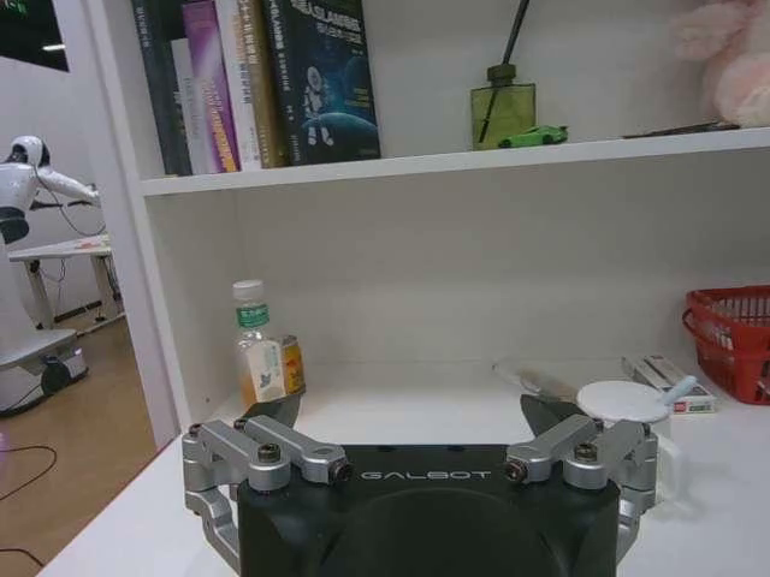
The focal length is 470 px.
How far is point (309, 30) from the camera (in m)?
0.575
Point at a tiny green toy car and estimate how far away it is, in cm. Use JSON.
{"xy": [538, 135], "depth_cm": 53.9}
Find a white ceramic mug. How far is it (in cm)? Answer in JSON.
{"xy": [614, 402], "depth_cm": 45.1}
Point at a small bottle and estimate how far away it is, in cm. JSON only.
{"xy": [260, 354], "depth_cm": 60.6}
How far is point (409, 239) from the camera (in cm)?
76.1
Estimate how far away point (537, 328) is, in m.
0.768
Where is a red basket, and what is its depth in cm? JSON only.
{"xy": [741, 367], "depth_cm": 58.3}
